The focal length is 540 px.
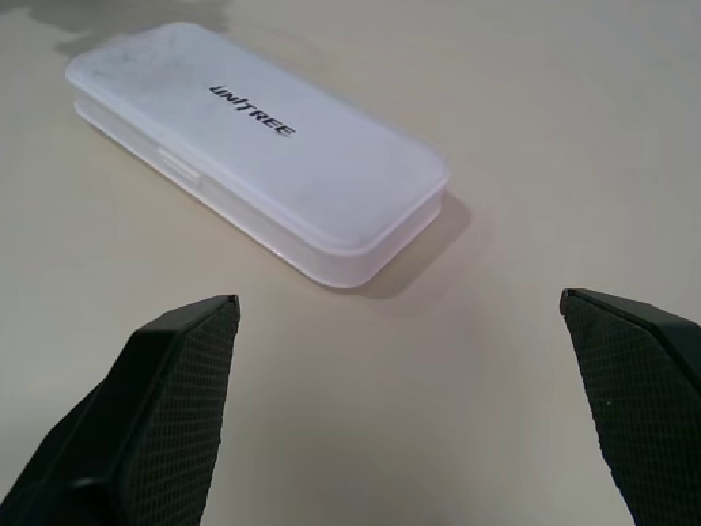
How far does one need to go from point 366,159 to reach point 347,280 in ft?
0.176

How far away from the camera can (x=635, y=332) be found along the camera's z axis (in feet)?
0.251

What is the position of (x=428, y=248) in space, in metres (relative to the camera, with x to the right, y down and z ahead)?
(0.034, -0.006, 0.231)

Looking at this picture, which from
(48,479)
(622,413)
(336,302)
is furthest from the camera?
(336,302)

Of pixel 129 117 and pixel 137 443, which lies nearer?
pixel 137 443

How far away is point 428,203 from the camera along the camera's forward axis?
21.9 cm

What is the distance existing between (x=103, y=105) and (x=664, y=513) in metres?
0.255

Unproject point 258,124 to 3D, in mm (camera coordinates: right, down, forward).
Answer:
(-40, -60, 234)

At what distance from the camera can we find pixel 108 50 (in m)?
0.261

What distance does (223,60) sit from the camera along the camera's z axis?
0.265m

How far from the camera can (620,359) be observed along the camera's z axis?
81 millimetres

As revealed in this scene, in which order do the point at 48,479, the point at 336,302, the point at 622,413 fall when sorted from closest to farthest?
the point at 48,479 → the point at 622,413 → the point at 336,302

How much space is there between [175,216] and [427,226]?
0.108 meters

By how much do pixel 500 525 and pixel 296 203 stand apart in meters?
0.129

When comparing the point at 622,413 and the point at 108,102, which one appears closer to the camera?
the point at 622,413

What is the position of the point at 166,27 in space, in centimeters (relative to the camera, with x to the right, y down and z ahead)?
(-9.5, -12.1, 27.7)

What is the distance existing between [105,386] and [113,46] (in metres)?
0.247

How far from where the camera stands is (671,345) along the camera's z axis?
0.069 m

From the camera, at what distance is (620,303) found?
0.284 feet

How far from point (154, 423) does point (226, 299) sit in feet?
0.128

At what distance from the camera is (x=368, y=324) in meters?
0.198

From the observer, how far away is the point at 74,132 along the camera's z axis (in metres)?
0.262

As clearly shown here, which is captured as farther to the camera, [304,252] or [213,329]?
[304,252]
